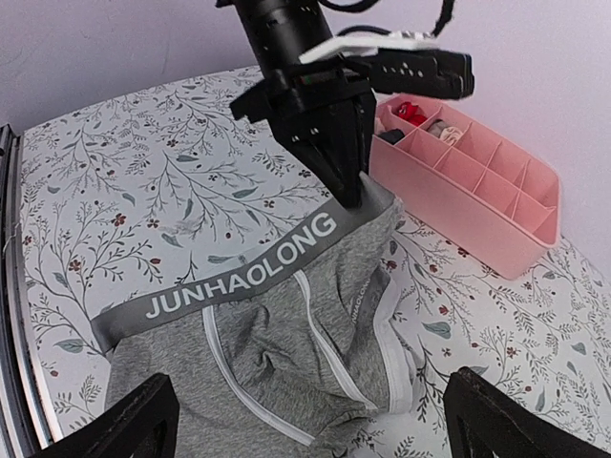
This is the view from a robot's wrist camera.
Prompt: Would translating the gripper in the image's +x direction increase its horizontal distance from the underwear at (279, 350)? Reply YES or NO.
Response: YES.

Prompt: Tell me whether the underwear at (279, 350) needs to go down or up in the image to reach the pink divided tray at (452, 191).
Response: Up.

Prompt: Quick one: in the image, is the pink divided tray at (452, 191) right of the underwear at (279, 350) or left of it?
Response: Right.

